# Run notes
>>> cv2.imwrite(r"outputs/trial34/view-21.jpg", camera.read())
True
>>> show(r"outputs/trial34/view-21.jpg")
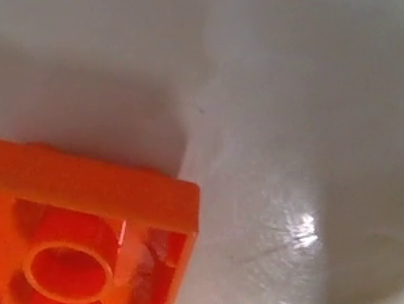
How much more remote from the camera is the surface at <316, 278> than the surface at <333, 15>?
about 0.027 metres
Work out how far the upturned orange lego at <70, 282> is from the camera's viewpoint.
about 0.079 metres
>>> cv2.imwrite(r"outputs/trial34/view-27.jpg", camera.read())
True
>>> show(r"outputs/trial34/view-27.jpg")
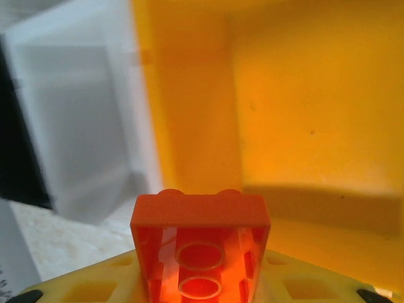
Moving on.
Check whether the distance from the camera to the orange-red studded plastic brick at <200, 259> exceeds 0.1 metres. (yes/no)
no
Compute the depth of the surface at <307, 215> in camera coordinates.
about 0.189 metres
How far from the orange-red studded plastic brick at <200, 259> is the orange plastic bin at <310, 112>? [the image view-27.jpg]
about 0.129 metres
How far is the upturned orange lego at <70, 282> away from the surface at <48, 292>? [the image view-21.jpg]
about 0.004 metres
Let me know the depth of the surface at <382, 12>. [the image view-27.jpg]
about 0.136 metres
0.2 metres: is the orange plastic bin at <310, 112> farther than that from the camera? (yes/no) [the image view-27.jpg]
no
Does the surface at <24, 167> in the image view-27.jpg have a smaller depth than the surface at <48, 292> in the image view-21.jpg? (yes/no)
no
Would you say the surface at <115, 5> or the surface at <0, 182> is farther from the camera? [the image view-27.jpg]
the surface at <0, 182>
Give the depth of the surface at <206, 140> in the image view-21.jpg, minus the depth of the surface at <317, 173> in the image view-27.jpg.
-0.100 metres
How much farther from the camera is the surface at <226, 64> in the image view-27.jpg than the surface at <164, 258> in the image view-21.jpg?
0.101 metres
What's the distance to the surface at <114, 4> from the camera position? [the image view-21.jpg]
about 0.066 metres
